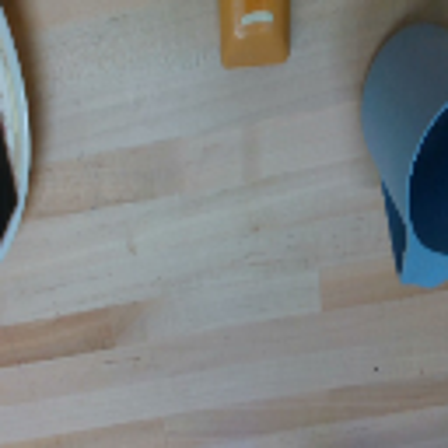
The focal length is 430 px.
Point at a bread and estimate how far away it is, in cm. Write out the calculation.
Pixel: (257, 33)
Edge pixels: (222, 33), (288, 33)
Size in the image = 288 - 222 = 66 px
Actual size ~ 4.2 cm
Distance = focal length * actual size / size in the image = 430 * 4.2 / 66 = 27.4 cm
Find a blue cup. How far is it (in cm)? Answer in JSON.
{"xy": [418, 148], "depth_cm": 23.6}
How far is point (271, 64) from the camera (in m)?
0.293
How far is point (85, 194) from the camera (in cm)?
34.3
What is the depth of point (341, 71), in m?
0.312
